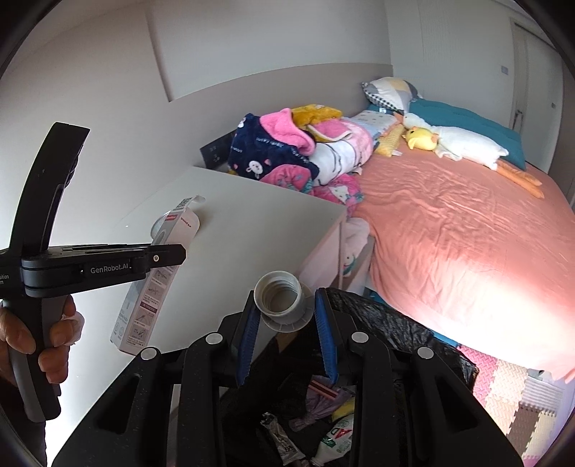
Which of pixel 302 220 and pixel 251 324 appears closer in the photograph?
pixel 251 324

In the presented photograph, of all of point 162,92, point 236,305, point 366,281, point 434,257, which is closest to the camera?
point 236,305

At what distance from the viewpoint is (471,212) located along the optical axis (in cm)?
67.5

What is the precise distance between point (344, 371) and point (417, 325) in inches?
11.75

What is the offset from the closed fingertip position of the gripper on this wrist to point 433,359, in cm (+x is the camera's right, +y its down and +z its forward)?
(5.0, 0.5, -7.3)

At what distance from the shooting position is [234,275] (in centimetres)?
29.8

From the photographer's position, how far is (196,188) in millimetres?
492

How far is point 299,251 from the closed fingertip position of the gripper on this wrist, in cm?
18.3

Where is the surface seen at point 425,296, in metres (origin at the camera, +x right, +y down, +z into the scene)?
(0.517, 0.205, 0.698)

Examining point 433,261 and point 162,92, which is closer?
point 162,92

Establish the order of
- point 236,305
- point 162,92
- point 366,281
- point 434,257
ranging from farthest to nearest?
1. point 366,281
2. point 434,257
3. point 162,92
4. point 236,305

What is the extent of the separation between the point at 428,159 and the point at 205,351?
130.2 centimetres

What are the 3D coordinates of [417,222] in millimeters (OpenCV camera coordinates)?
(461, -70, 688)

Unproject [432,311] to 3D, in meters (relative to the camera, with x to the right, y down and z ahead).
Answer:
(0.572, 0.278, 0.707)

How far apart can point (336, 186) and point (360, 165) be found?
0.271 meters

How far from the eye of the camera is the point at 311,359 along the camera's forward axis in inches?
16.66

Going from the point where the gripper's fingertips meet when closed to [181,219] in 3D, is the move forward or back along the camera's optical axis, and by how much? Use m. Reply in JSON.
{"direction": "forward", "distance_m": 0.057}

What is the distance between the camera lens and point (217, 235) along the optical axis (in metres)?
0.361

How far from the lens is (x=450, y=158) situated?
96.5 centimetres

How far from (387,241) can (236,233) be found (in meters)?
0.547

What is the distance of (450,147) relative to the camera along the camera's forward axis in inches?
38.15

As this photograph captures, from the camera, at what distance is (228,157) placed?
27.13 inches

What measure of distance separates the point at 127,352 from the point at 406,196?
0.931 meters

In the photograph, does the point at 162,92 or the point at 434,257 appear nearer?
the point at 162,92

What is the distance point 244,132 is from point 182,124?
19.0 centimetres

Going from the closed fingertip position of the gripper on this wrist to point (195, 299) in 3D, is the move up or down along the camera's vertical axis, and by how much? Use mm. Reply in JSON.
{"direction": "down", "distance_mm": 43}

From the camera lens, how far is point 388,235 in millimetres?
698
